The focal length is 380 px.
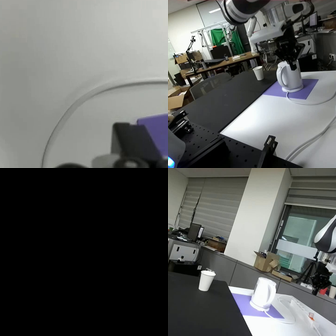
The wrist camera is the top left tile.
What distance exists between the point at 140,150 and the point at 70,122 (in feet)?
0.917

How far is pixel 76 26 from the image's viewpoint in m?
0.373

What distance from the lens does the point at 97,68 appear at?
1.283 ft

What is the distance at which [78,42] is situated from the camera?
379 mm

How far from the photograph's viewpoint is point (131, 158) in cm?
13.1

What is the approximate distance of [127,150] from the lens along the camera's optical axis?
14.2cm

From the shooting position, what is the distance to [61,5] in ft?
1.193

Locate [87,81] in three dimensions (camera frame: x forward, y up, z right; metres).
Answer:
(0.397, 0.002, 0.003)

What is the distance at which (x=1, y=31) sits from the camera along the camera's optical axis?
0.373 metres

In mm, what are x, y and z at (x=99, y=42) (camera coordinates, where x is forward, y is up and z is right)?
(380, 40, 15)

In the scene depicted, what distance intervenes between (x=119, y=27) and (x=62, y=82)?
3.15 inches

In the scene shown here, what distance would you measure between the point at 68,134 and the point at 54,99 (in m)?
0.046

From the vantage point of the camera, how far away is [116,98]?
1.330 feet

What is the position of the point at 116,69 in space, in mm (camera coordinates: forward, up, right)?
(392, 14, 32)

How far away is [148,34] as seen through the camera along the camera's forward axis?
377 mm
